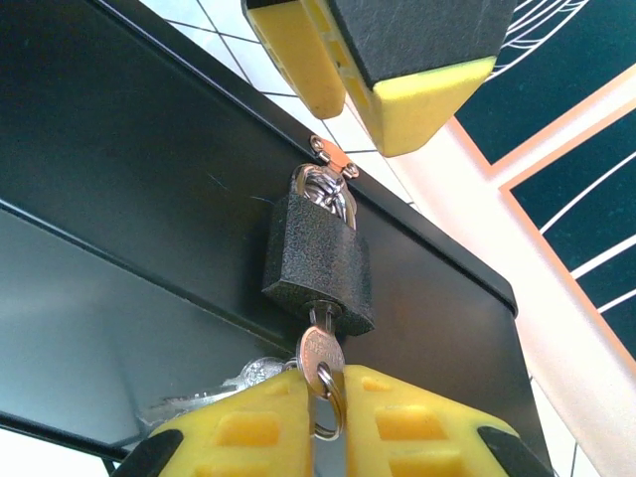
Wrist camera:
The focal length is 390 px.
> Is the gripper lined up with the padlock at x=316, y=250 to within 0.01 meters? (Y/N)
N
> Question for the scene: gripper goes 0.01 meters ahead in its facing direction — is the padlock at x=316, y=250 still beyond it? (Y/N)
Y
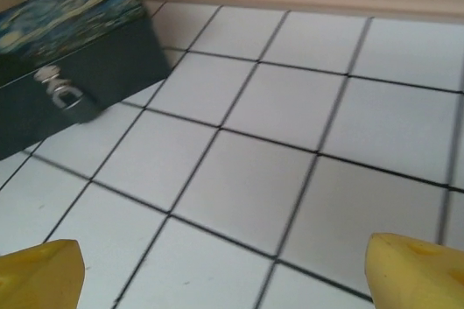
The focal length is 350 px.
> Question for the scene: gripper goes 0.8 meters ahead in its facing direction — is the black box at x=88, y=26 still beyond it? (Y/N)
N
